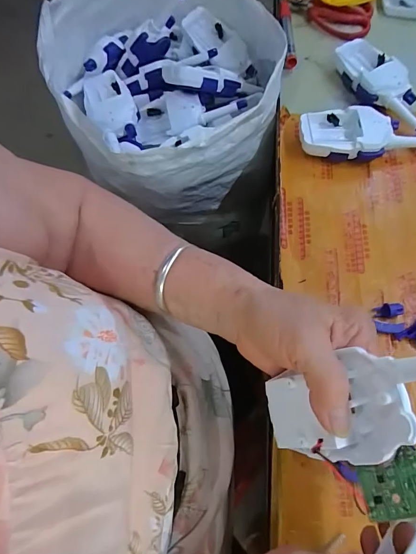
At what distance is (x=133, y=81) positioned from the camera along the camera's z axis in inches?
20.88

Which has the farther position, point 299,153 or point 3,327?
point 299,153

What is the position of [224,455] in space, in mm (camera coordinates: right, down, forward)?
(18, 169, 320)

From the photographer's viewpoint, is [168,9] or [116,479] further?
[168,9]

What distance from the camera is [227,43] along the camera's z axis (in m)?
0.529

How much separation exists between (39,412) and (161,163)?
0.302m

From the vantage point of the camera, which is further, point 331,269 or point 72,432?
point 331,269

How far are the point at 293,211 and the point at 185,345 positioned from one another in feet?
0.635

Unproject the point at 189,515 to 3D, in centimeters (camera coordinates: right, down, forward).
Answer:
(-1.3, 19.4, 27.7)

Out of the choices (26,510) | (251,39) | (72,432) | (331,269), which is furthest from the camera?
(251,39)

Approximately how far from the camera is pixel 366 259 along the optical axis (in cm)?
35.8

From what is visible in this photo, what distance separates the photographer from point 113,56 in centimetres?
53.8

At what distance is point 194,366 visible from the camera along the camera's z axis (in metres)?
0.335

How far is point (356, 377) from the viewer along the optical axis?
203mm

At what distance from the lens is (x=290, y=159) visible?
0.433m

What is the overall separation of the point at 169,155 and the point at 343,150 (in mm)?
200

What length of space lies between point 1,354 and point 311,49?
1.801 feet

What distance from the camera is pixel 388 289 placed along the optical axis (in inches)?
13.42

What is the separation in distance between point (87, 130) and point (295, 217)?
249 mm

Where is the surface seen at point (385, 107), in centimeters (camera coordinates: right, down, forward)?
(23.4, -22.0, 43.5)

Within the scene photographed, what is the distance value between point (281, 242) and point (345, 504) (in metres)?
0.252

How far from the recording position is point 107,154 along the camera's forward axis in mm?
403

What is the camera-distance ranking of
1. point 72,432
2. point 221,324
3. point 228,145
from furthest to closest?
point 228,145, point 221,324, point 72,432
